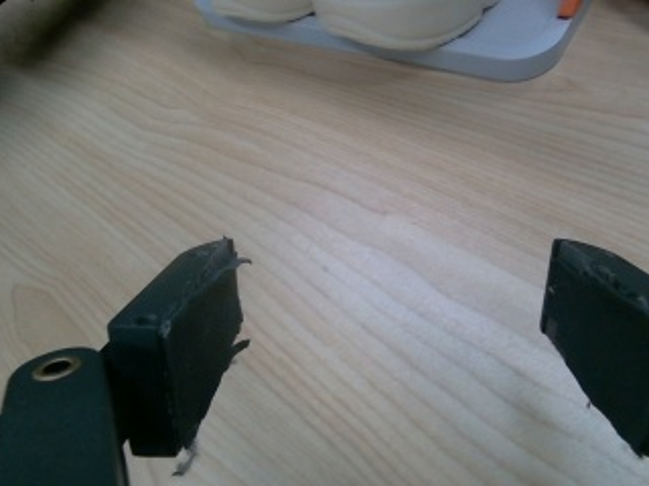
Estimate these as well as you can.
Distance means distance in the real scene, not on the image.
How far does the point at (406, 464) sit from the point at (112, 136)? Estimated: 9.7 inches.
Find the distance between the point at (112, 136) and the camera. Roughly 10.9 inches from the viewpoint.
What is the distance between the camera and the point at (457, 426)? Somewhere near 5.4 inches.
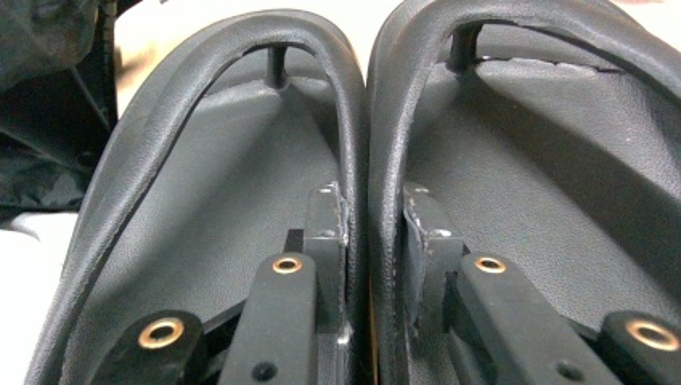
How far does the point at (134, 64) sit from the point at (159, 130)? Estimated: 11.1 inches.
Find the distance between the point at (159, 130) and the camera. Roughly 4.4 inches from the viewpoint.
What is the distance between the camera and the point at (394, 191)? Somewhere near 3.6 inches.
